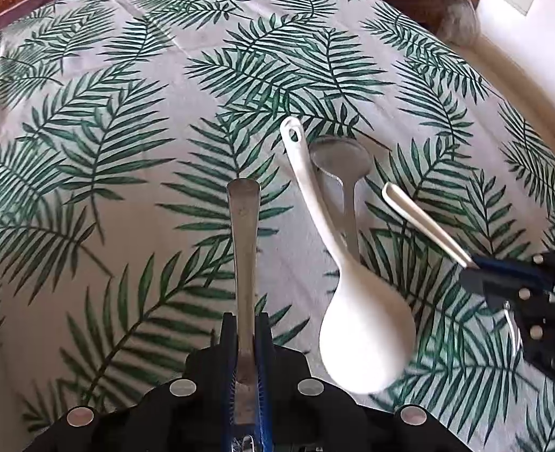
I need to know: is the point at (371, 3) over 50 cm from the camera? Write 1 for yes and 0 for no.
0

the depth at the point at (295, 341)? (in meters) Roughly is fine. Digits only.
0.17

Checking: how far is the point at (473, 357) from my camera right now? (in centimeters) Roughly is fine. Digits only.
17

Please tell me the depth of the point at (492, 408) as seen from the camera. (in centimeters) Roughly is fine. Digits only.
15

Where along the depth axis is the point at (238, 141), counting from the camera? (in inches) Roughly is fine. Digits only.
9

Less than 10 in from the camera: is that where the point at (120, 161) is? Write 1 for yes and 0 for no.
1

